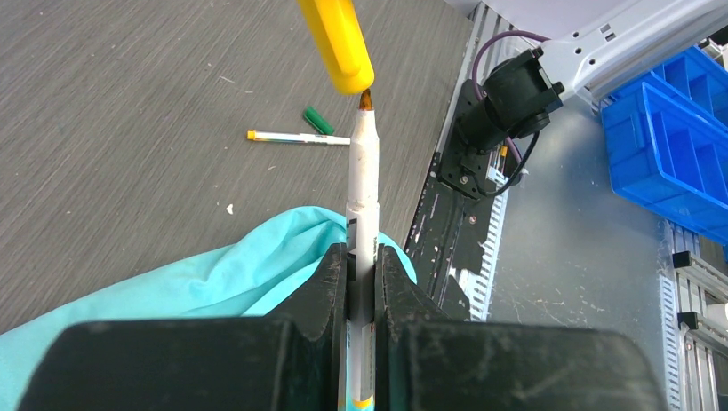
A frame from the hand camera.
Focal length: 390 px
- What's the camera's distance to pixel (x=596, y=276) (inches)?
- 22.7 inches.
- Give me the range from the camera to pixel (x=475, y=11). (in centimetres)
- 70.1 centimetres.
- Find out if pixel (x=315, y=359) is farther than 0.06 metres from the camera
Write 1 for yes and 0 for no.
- 0
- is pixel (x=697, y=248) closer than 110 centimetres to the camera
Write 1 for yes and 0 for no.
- 1
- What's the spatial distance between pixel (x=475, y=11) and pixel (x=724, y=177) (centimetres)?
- 61.1 centimetres.
